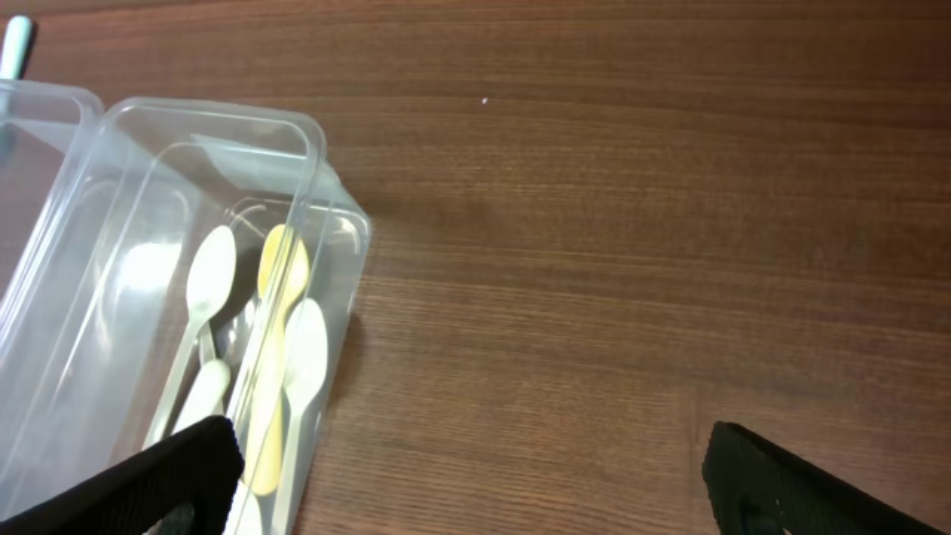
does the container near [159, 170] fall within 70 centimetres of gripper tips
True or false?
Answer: true
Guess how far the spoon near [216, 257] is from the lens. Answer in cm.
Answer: roughly 30.3 centimetres
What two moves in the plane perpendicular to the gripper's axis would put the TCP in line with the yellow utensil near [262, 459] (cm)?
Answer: left 12.0 centimetres, down 14.3 centimetres
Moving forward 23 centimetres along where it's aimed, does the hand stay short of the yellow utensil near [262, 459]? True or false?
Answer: false
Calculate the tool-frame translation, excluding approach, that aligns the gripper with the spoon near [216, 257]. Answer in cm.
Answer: left 16.2 centimetres, down 5.0 centimetres
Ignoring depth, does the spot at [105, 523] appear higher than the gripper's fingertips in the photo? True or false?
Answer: false
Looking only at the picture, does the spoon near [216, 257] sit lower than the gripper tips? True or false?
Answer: false
